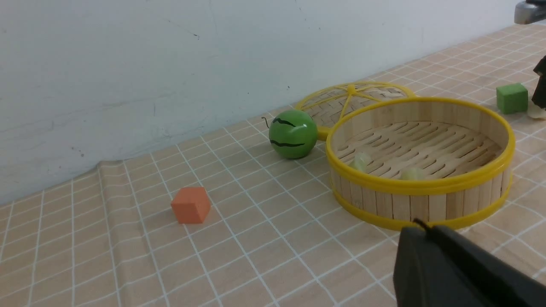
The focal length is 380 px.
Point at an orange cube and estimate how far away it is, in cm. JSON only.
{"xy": [190, 204], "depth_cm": 49.3}
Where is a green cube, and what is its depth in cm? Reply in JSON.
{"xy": [512, 95], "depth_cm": 59.1}
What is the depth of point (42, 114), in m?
0.636
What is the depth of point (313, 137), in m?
0.587
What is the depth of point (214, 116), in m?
0.756
